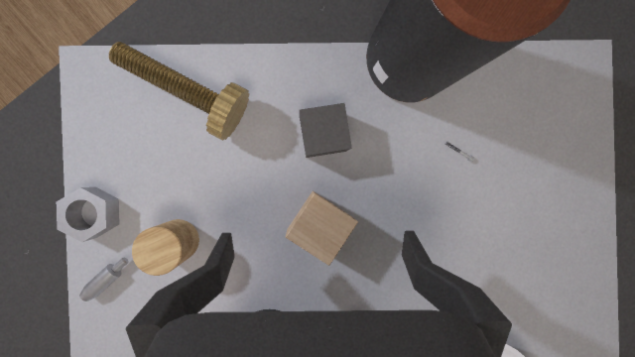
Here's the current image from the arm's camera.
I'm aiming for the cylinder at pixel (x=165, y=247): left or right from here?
left
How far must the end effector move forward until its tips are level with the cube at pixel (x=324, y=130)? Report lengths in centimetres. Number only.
5.7
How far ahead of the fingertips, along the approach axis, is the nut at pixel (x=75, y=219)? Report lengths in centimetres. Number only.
4.4
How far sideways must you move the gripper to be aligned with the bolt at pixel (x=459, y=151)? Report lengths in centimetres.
10.8 right
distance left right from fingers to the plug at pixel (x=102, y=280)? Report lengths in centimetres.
14.9 left
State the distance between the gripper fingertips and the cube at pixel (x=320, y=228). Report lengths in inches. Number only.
1.0
